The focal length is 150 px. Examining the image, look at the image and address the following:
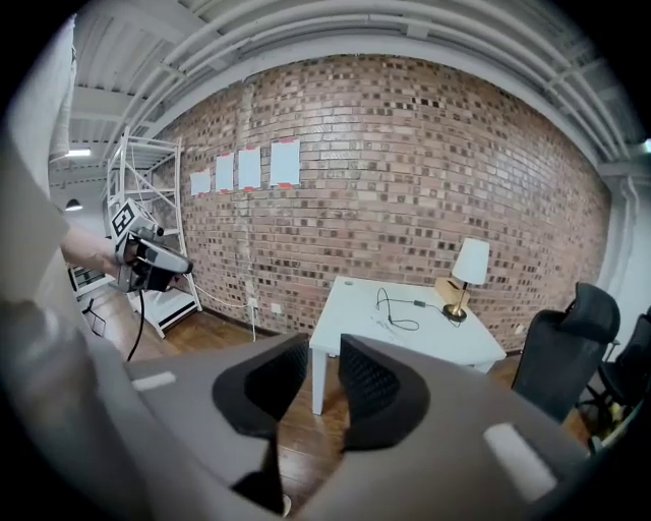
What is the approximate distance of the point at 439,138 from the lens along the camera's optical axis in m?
0.648

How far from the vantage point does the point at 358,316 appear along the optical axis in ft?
2.093

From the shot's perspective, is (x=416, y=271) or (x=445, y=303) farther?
(x=416, y=271)

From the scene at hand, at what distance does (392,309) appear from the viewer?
686 millimetres

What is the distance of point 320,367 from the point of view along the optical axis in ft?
1.839

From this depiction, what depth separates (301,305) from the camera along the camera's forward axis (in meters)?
1.188

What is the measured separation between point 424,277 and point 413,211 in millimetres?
436

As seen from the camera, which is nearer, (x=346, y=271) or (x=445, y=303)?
(x=445, y=303)

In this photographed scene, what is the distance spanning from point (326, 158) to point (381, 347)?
3.311ft

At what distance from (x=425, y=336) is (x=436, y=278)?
0.545 m

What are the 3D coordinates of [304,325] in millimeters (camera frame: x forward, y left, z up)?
(1242, 181, -567)

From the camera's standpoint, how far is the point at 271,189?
0.972 m

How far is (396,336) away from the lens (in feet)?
1.711

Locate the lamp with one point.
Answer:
(469, 267)

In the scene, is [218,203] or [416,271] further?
[218,203]

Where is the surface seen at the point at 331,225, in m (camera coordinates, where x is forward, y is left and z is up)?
(0.956, -0.033, 0.211)

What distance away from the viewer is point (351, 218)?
3.003 feet

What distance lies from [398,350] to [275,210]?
1.083 m
